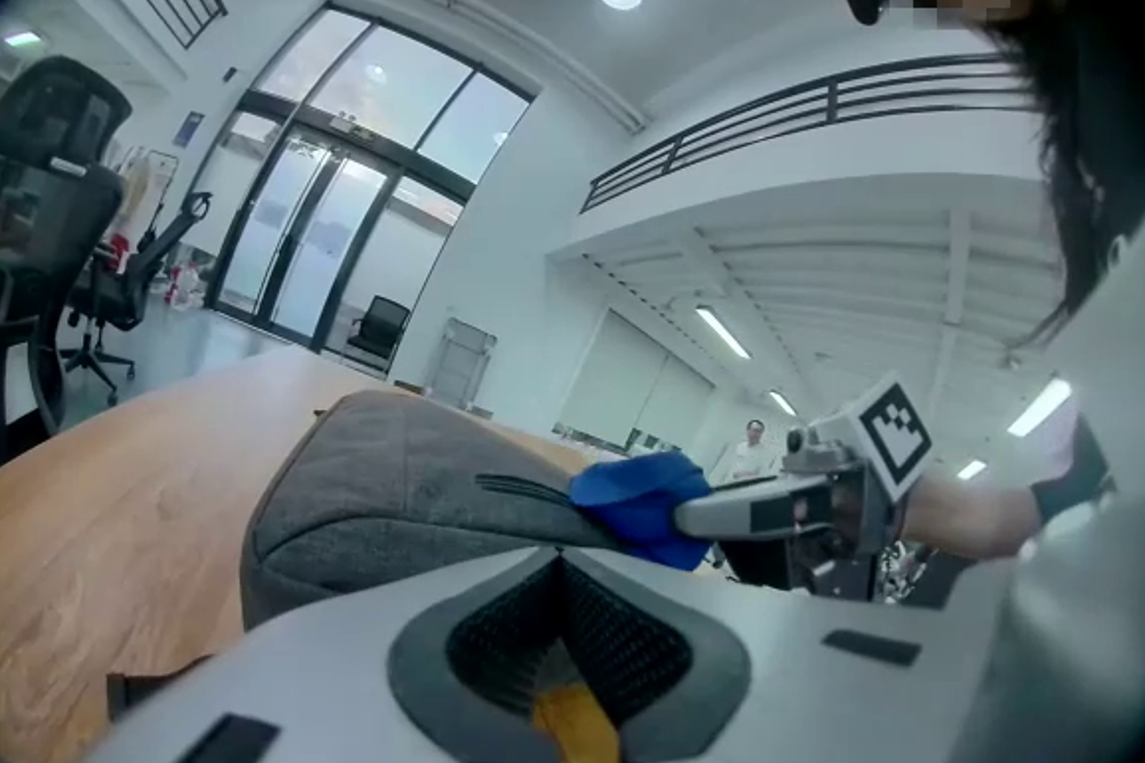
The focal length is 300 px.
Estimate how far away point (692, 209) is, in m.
1.763
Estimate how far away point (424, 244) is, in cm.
343.4
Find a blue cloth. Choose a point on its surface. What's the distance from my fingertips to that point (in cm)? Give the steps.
Where the fingertips would meet: pixel (576, 537), depth ≈ 11.0 cm
Blue cloth: pixel (626, 496), depth ≈ 19.4 cm
Ahead = object depth - fingertip depth = 19.4 - 11.0 = 8.4 cm
Right of the fingertips ≈ 4.0 cm
Down from the fingertips ≈ 1.2 cm
Distance = sqrt(ahead^2 + right^2 + down^2) = sqrt(8.4^2 + 4.0^2 + 1.2^2) = 9.4 cm
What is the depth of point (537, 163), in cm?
344.5
